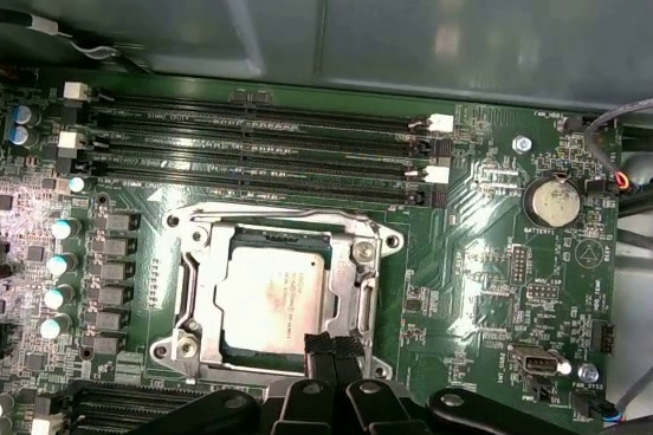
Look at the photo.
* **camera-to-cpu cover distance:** 19.3 cm
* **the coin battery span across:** 2.3 cm
